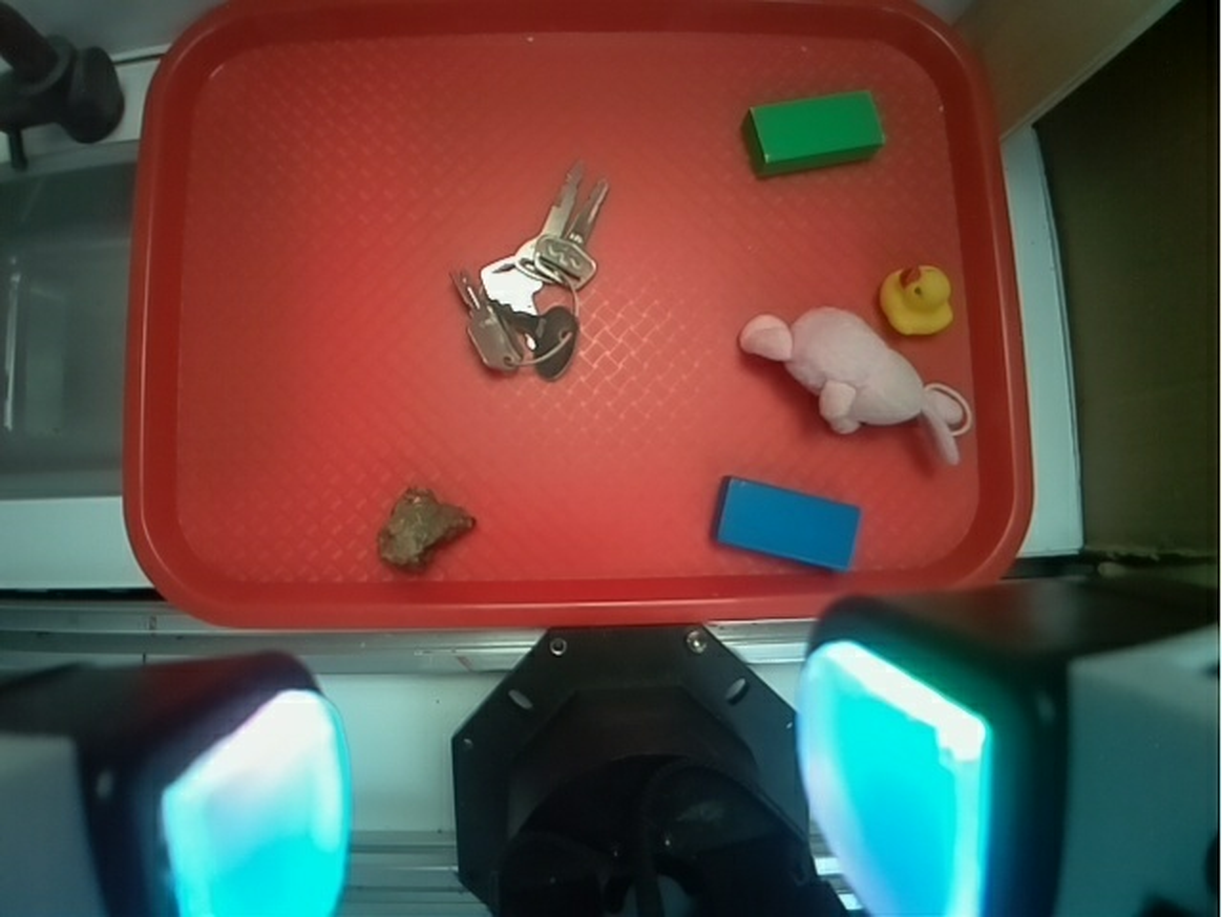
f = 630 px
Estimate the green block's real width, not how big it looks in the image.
about 3.3 centimetres
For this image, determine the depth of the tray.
about 29.4 centimetres
